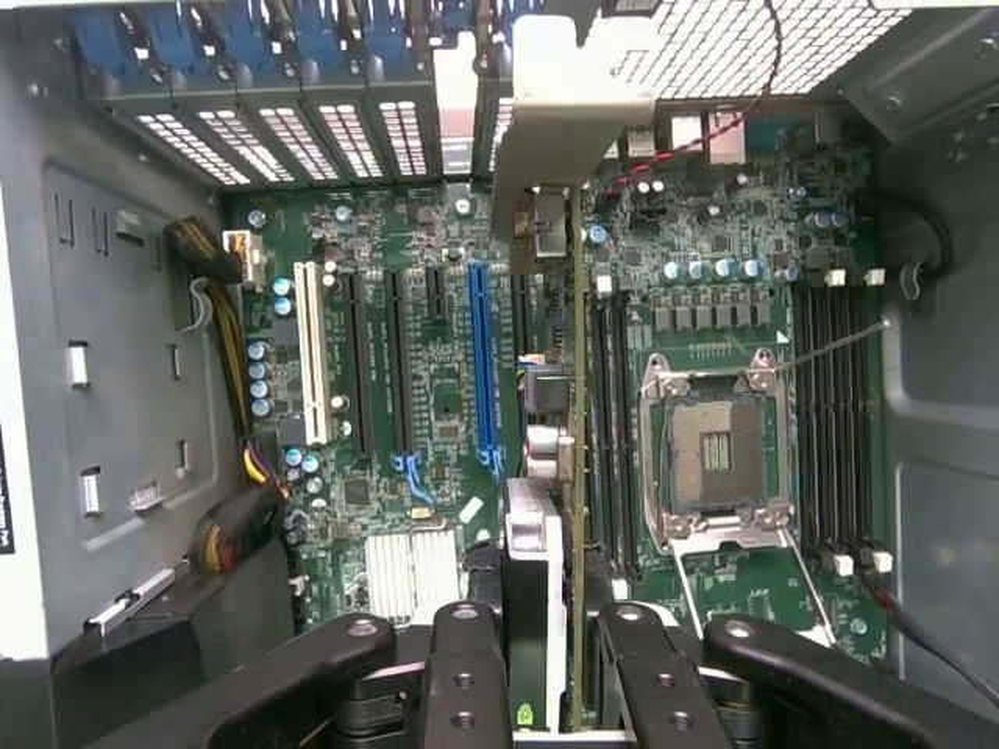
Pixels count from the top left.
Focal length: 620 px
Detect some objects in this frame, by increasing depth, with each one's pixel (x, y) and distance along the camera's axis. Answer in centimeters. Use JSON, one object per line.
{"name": "white heat sink", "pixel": [689, 49], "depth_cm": 22.4}
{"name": "black cable bundle", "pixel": [191, 237], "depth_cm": 23.1}
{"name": "black cable bundle", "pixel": [239, 525], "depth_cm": 23.8}
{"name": "white expansion slot", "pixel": [306, 275], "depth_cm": 28.8}
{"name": "black cable bundle", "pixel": [898, 617], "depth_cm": 29.8}
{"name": "black memory slot", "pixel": [434, 276], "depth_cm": 29.8}
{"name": "black memory slot", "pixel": [394, 280], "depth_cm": 29.9}
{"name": "blue expansion slot", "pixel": [489, 453], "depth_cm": 30.0}
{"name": "black memory slot", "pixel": [358, 342], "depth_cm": 30.1}
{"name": "black memory slot", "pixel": [520, 287], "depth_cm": 30.4}
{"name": "green motherboard", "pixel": [693, 262], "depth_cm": 30.4}
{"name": "white heat sink", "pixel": [411, 575], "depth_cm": 30.5}
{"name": "black memory slot", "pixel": [606, 528], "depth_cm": 31.0}
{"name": "black memory slot", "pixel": [865, 308], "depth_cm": 31.4}
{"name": "black memory slot", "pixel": [810, 523], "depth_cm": 31.5}
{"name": "black memory slot", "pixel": [849, 456], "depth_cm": 31.8}

